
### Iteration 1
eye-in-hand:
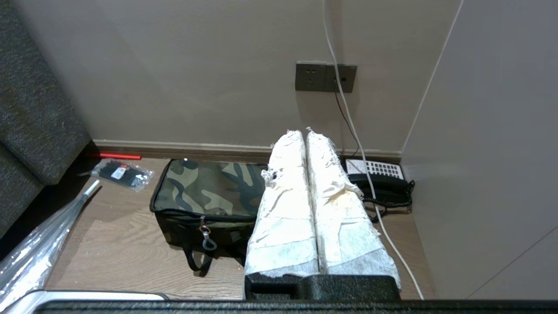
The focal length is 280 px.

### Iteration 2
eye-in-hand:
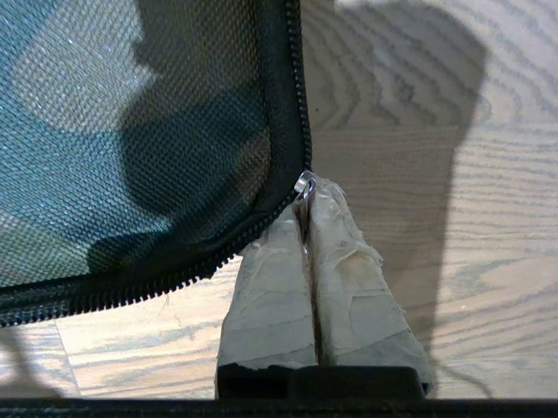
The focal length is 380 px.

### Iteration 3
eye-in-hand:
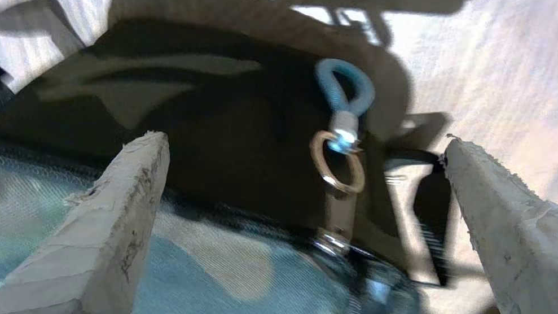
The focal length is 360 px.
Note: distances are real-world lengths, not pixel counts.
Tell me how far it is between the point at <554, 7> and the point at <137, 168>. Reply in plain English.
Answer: I'd say 10.9 in.
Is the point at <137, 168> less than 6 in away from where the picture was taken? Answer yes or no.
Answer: Yes
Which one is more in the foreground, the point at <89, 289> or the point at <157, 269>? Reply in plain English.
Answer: The point at <89, 289> sits closer.
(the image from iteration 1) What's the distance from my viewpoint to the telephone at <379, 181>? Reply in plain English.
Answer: Around 36.4 in.
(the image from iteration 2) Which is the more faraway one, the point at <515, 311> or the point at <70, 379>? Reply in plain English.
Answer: The farther one is the point at <515, 311>.
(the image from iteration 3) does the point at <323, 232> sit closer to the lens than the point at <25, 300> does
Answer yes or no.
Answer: No
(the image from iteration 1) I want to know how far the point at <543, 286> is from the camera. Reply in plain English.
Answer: Maybe 17.0 in.
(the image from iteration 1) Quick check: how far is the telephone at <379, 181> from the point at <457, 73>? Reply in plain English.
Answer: roughly 15.2 in
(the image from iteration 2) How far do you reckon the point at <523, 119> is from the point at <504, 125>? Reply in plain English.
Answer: Looks like 0.6 in.
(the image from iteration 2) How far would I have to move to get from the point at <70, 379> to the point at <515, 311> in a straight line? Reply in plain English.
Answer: It's about 17.5 in.
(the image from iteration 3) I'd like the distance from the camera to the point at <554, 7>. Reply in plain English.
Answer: Around 9.4 in.
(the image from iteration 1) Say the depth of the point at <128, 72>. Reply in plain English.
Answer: The depth is 33.0 in.
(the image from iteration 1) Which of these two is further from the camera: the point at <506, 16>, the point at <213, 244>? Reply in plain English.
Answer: The point at <213, 244>, I'd say.
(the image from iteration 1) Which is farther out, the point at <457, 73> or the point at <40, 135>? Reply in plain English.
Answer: The point at <40, 135> lies farther out.
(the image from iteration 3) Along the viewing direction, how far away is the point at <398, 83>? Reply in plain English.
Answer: That's 10.9 in.
